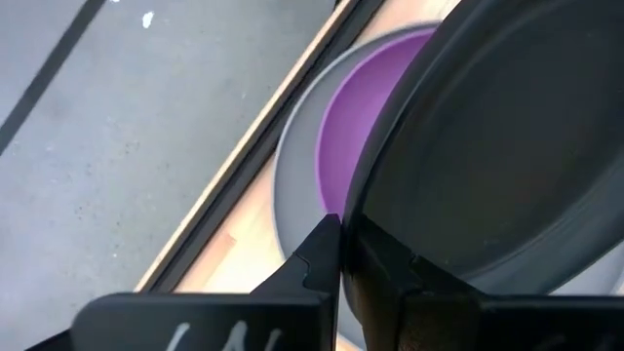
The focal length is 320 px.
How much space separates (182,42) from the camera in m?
1.220

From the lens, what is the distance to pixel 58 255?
125.0 centimetres

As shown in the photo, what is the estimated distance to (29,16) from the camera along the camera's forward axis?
1.322 m

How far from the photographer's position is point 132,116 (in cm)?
123.1

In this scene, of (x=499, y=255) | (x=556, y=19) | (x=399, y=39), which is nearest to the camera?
(x=556, y=19)

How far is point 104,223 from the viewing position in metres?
1.229

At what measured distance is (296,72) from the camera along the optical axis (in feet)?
0.844

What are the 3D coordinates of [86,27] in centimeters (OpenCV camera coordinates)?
(-92.9, -61.5, 127.1)

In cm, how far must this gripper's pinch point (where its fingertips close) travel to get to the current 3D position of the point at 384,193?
2.1

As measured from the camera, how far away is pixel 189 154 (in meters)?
1.200

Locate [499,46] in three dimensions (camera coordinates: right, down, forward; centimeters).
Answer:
(6.3, -4.5, 10.6)

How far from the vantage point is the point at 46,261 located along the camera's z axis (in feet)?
4.118

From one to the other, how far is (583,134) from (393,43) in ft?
0.454

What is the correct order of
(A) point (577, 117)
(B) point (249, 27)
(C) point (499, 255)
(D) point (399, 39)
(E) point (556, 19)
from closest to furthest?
(E) point (556, 19), (A) point (577, 117), (C) point (499, 255), (D) point (399, 39), (B) point (249, 27)

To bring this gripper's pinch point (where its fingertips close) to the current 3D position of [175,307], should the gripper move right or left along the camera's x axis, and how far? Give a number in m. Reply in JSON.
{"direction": "left", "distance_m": 0.025}

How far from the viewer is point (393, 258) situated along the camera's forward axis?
0.073 m

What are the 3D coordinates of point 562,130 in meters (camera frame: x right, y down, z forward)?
(0.109, -0.021, 0.137)

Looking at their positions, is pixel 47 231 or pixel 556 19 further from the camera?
pixel 47 231

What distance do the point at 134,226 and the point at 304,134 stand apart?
1.210 meters

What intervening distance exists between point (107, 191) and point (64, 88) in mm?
470

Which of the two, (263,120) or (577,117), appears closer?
(577,117)

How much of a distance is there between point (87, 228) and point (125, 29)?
80.7cm

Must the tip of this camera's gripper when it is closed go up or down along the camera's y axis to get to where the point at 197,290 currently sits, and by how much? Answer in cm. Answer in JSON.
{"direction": "down", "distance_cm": 7.8}

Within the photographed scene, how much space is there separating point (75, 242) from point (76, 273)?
12.3 cm

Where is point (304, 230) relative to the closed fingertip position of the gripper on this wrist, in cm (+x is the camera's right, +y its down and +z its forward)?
(-1.8, 2.2, 13.9)

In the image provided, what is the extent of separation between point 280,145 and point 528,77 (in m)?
0.168

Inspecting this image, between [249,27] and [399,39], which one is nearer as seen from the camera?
[399,39]
